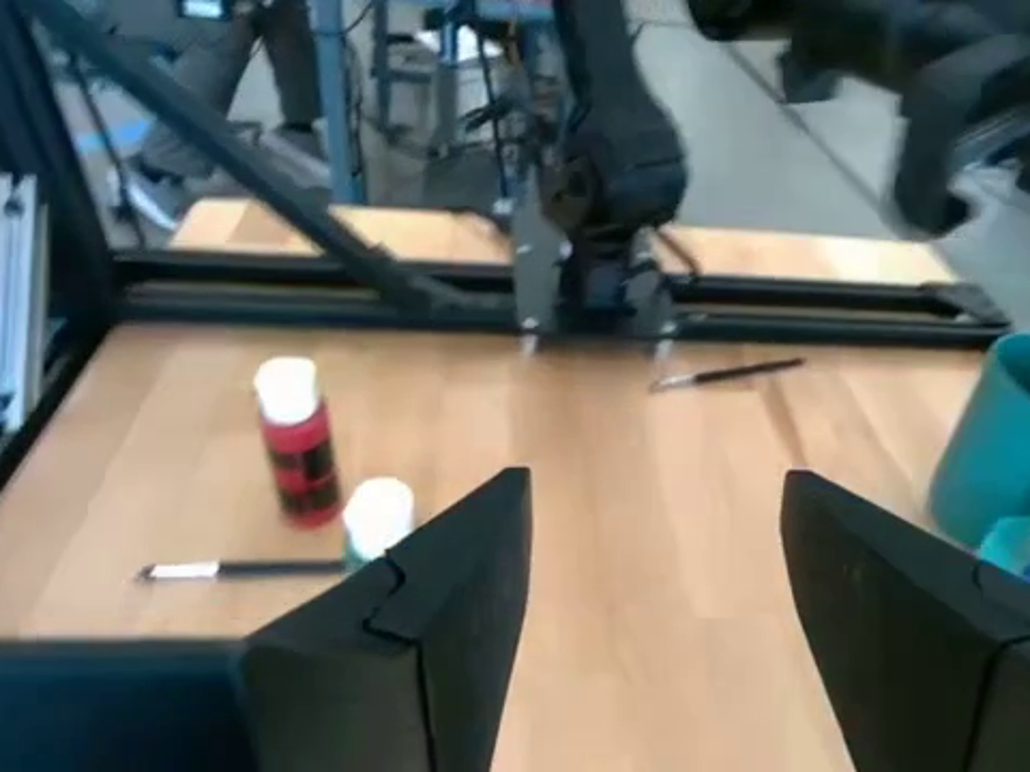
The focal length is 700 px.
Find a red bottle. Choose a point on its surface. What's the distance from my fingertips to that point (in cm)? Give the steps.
Where the fingertips would meet: at (667, 500), depth ~ 10.9 cm
Red bottle: at (295, 419), depth ~ 34.1 cm
Ahead = object depth - fingertip depth = 34.1 - 10.9 = 23.2 cm
Right of the fingertips ~ -16.0 cm
Down from the fingertips ~ 0.0 cm
Distance = sqrt(ahead**2 + right**2 + down**2) = sqrt(23.2**2 + (-16.0)**2 + 0.0**2) = 28.2 cm
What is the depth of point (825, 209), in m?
2.840
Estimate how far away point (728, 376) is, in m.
0.543
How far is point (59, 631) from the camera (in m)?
0.326
